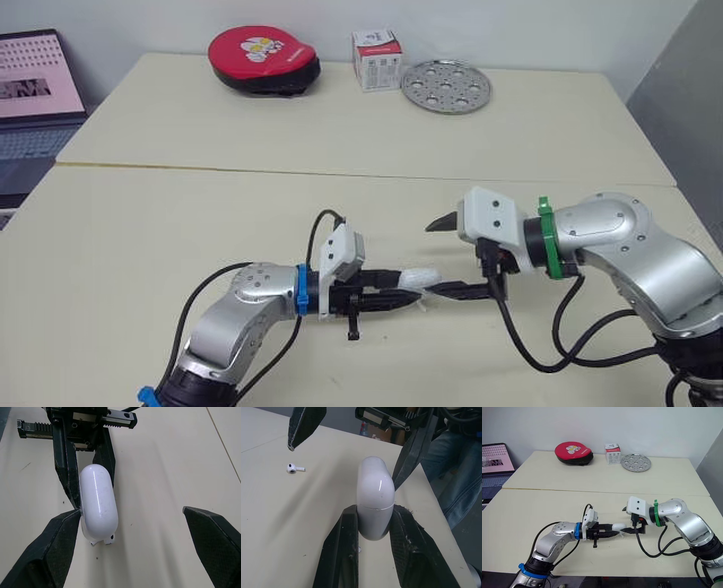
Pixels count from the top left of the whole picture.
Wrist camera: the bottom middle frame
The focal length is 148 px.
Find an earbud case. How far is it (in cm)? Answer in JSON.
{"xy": [374, 482], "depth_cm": 7.2}
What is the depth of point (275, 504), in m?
0.185
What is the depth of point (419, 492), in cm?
27.7
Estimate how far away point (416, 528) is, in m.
0.068
